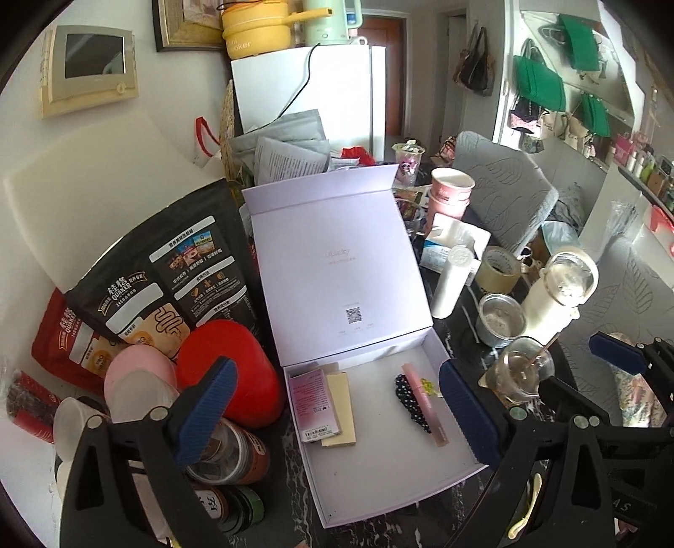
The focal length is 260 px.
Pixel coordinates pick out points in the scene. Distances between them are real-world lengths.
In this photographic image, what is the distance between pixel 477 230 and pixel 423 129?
3121 millimetres

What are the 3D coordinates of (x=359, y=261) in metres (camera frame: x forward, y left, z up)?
(0.362, -0.034, 0.033)

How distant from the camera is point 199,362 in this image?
23.5 cm

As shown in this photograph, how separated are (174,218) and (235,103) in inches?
29.42

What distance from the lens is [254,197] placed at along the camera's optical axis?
0.328 meters

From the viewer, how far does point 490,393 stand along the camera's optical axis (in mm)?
78

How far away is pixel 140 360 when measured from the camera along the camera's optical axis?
0.713 ft

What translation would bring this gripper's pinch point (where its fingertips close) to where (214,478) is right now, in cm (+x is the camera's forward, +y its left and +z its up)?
(5.7, 12.4, -16.3)

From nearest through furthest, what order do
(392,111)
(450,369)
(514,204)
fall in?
(450,369), (514,204), (392,111)

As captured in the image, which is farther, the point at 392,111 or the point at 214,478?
the point at 392,111

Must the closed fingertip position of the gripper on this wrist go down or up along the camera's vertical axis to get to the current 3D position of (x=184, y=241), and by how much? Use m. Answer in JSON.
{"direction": "up", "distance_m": 0.083}

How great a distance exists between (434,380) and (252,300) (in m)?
0.296

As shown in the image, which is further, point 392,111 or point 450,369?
point 392,111

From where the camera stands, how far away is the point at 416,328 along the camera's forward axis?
0.355 m

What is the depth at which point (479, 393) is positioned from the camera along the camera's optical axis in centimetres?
7.9

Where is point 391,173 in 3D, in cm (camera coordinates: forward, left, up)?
(35.7, -8.3, 16.7)

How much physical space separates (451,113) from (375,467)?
9.917 ft

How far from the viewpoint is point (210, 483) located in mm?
185

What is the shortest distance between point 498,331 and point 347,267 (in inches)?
12.10

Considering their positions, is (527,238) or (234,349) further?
(527,238)

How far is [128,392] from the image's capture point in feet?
0.445

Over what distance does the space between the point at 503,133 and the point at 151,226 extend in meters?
2.064

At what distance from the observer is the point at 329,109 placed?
0.735 meters

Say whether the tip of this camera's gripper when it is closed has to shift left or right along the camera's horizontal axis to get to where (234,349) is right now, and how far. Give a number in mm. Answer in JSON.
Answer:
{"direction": "left", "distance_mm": 105}

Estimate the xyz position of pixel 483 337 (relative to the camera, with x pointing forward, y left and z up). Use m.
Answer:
(0.377, -0.247, -0.087)

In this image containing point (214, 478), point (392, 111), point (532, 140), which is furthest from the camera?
point (392, 111)

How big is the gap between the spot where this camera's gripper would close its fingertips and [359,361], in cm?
25.8
